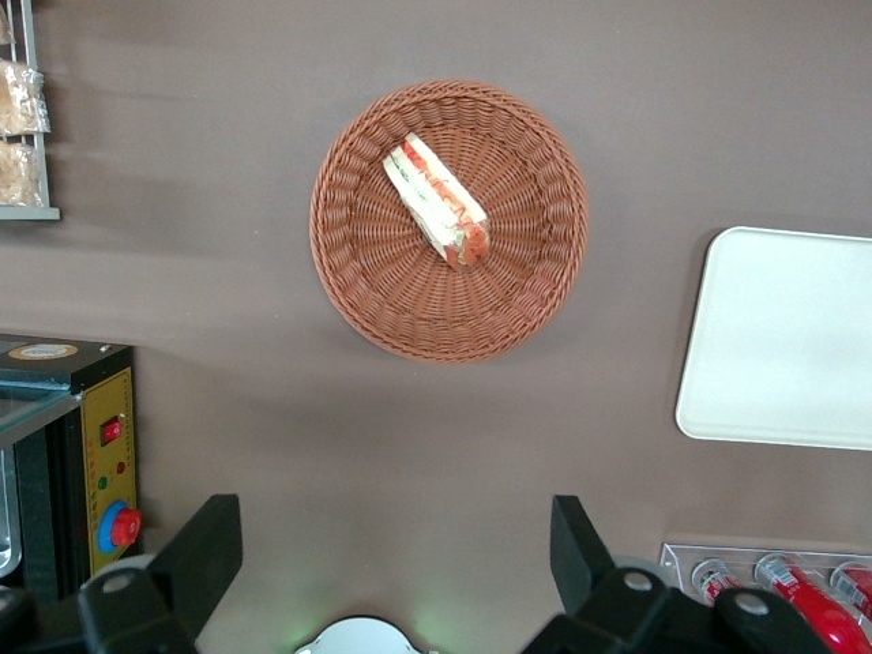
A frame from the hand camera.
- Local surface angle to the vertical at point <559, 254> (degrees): 37
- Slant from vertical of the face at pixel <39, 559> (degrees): 77
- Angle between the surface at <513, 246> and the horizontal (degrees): 3
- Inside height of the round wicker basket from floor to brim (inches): 1.8
